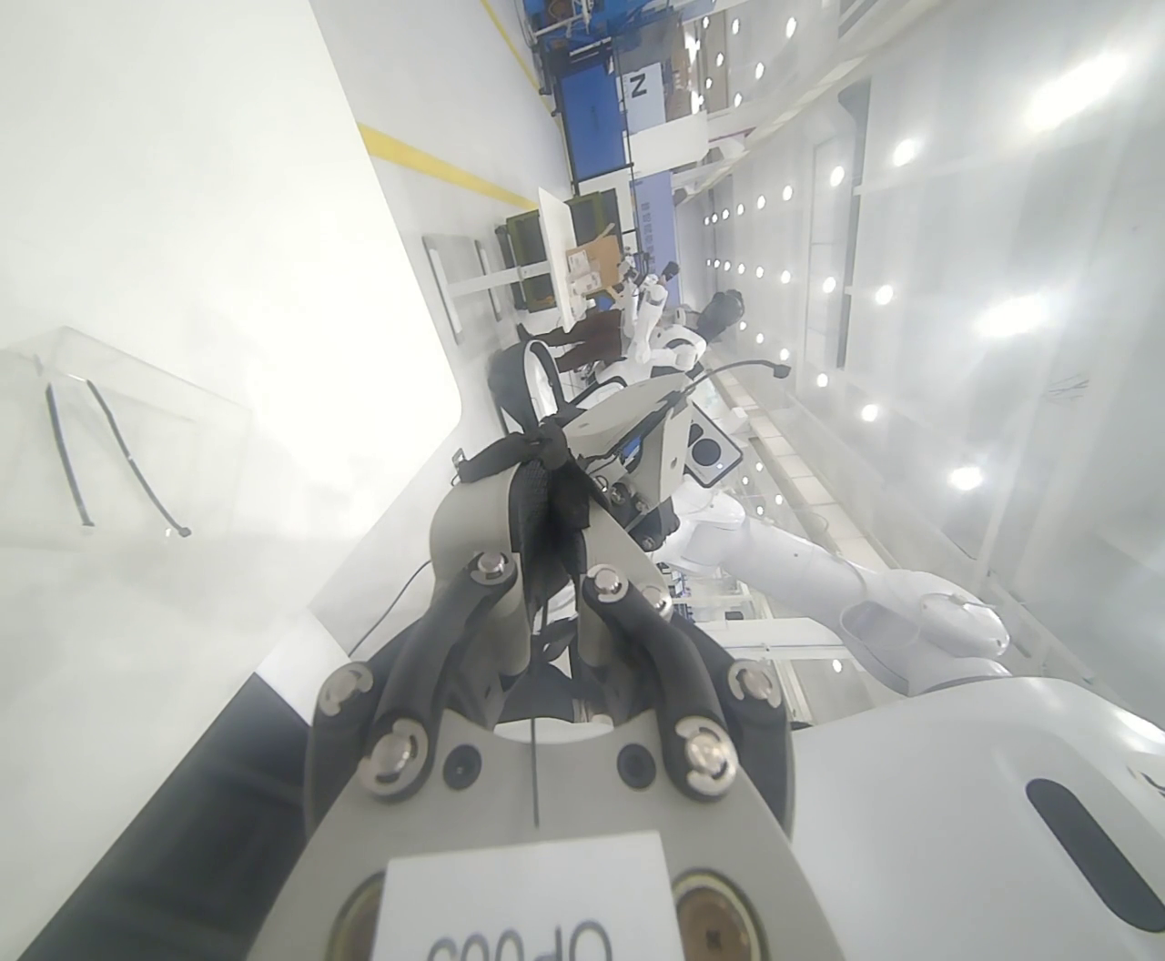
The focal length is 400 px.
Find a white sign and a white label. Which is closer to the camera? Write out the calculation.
White sign: pixel (640, 86), depth ≈ 496.4 cm
White label: pixel (524, 895), depth ≈ 4.7 cm
Depths: 4.7 < 496.4
Closer: white label
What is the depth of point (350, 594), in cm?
123.3
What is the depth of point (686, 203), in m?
6.198
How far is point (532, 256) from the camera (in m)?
2.898
